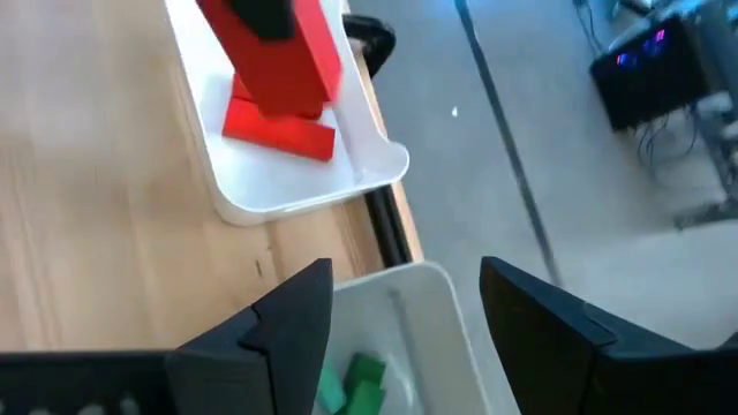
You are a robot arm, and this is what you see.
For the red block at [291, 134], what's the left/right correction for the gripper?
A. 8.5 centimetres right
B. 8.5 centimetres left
B
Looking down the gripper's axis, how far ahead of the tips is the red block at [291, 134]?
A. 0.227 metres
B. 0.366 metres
A
